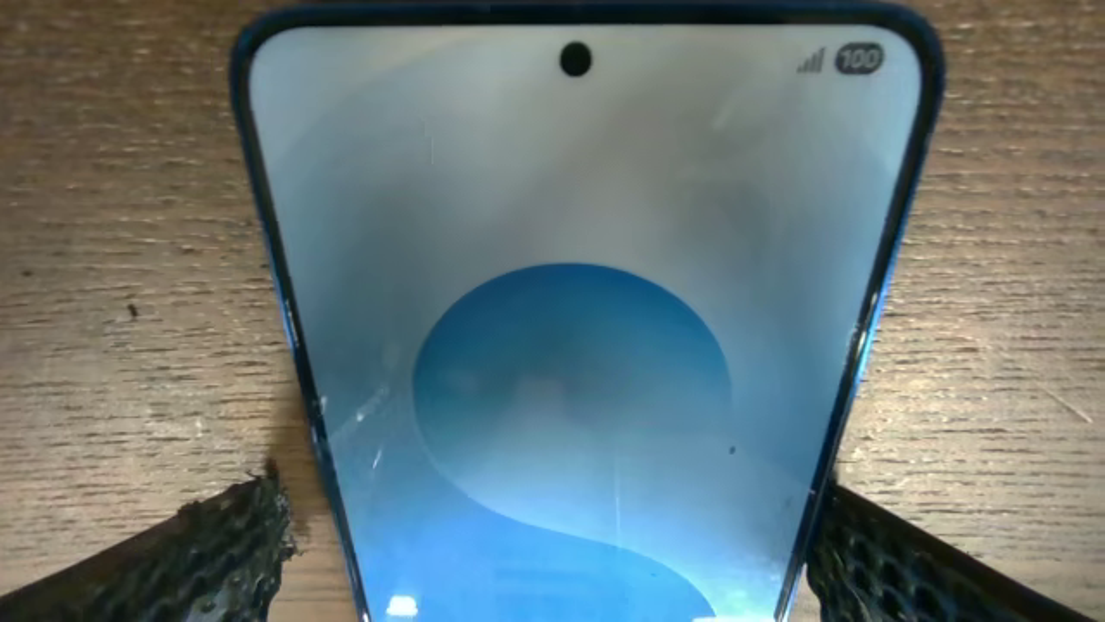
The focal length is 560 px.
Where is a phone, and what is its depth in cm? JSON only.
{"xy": [584, 190], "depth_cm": 6.3}
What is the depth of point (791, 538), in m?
0.088
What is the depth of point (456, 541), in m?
0.090
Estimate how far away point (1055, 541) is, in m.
0.098
